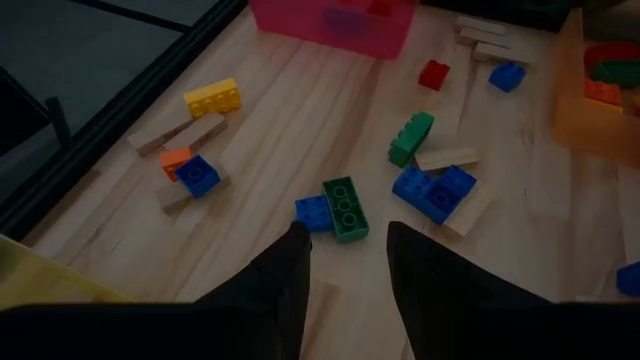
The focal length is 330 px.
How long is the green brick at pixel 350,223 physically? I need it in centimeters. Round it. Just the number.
7

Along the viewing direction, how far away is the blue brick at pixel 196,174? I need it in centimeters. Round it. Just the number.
33

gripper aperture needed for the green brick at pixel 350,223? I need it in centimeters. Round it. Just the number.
3

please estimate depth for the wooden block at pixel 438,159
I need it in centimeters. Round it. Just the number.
37

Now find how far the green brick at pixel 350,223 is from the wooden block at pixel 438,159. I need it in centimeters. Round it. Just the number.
13

